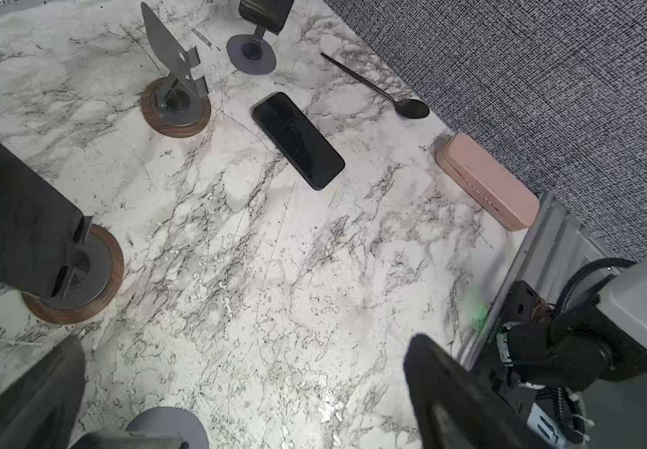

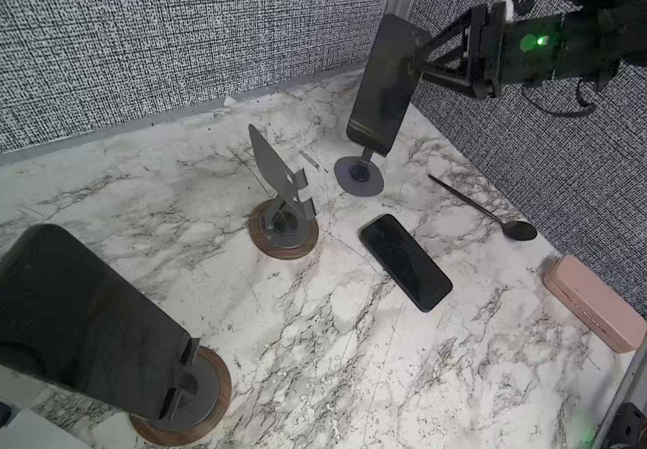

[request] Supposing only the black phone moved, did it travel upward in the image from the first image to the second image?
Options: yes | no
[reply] no
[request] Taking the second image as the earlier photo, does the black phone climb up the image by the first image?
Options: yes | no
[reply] yes
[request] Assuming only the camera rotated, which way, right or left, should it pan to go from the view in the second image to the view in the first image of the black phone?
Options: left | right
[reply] right
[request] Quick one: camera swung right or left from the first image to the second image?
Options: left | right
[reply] left
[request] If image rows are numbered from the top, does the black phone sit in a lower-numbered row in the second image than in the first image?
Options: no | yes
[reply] no
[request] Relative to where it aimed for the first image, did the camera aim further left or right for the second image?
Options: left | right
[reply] left
